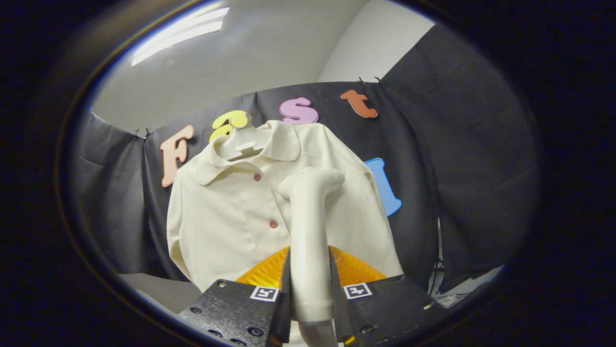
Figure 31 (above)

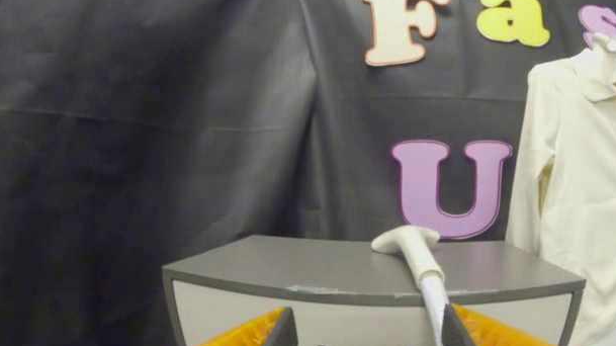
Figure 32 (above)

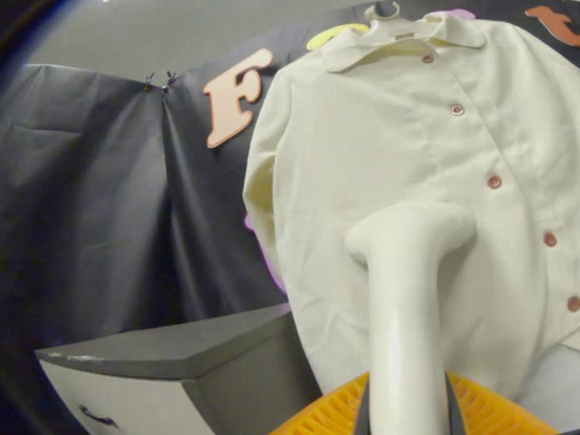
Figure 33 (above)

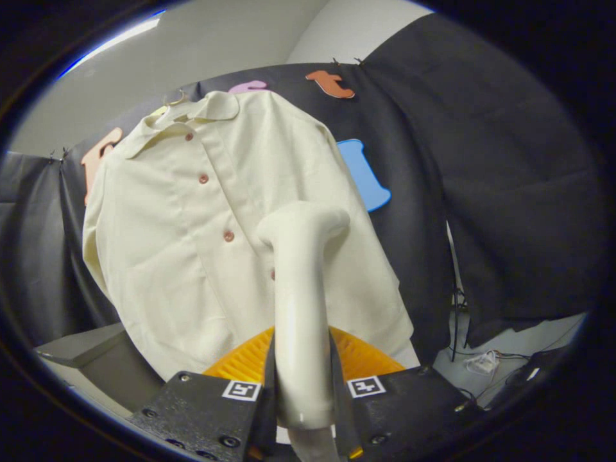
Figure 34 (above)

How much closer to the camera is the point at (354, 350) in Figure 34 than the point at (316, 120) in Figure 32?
75.3cm
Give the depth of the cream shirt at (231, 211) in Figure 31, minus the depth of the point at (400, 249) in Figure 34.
-43.5cm
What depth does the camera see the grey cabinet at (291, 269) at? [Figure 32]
roughly 41.0cm
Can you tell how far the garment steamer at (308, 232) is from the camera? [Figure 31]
roughly 12.7cm
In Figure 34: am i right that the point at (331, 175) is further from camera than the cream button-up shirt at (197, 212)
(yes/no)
yes
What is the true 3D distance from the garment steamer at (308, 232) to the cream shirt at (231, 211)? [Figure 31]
roughly 18.1cm
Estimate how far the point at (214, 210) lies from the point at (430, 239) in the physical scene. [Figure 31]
roughly 91.9cm
